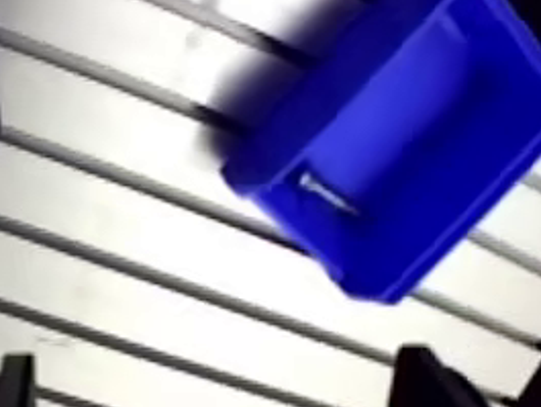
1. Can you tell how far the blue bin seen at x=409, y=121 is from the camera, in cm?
It's roughly 46.2 centimetres from the lens.
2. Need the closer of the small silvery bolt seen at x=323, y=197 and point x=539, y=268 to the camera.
That would be the small silvery bolt seen at x=323, y=197.
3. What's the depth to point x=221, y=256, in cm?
Maybe 46.2 centimetres.
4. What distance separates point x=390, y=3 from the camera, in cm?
I'd say 40.4 centimetres.
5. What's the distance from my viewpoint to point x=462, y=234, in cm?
Approximately 40.8 centimetres.
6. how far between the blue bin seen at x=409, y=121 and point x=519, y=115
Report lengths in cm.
I'd say 6.9 centimetres.
